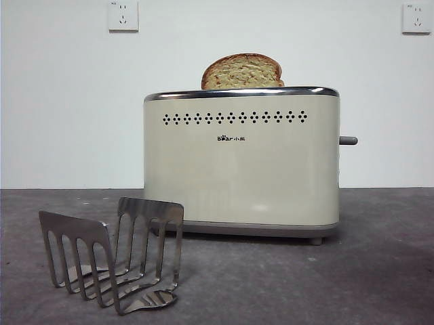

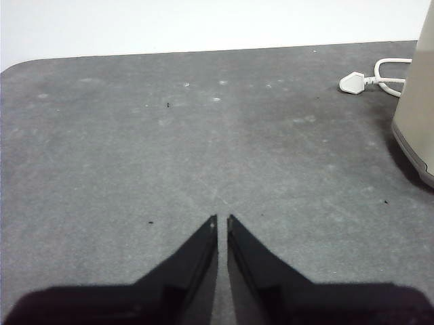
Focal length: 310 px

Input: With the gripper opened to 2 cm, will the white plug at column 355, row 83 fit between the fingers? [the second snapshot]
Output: nope
